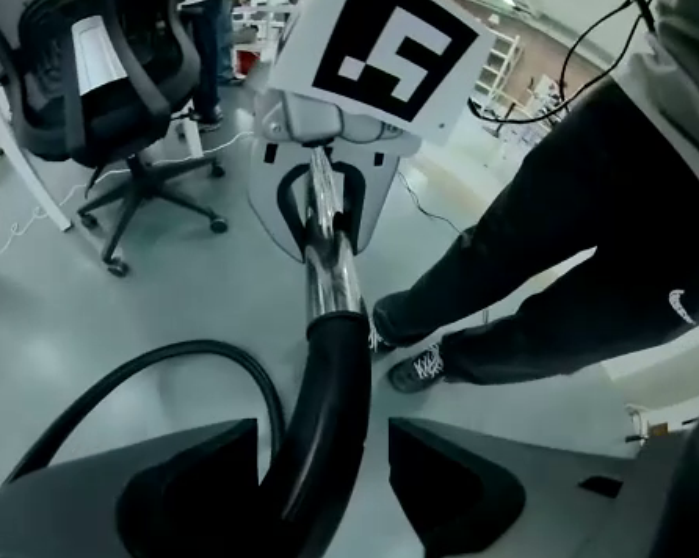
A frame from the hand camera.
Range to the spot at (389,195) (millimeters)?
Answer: 1170 mm
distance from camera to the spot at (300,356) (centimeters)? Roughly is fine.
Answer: 63 cm
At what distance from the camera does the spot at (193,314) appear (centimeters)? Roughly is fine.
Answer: 62 cm
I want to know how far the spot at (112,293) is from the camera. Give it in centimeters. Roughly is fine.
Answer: 57 cm
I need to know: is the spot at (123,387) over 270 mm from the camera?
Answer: yes
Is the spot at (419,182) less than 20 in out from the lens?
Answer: no
